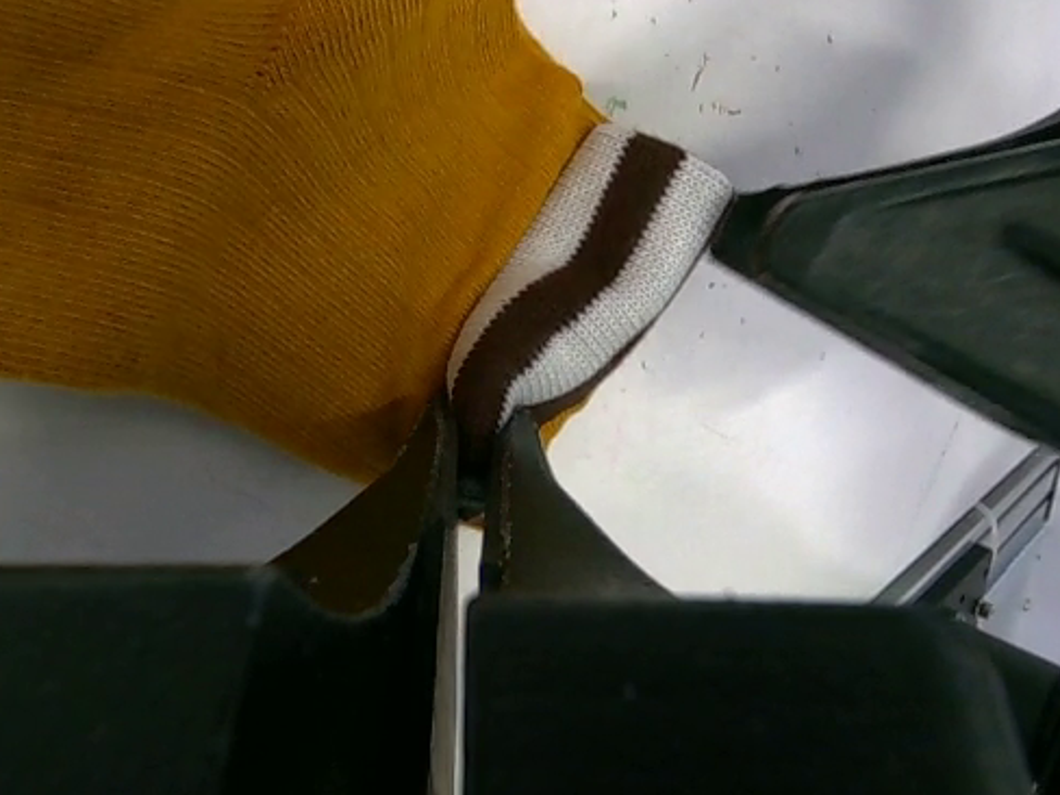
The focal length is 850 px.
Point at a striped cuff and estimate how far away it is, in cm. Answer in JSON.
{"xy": [633, 213], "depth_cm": 14.7}
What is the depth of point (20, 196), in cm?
9.5
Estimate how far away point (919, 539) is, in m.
0.42
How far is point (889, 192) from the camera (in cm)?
12.3
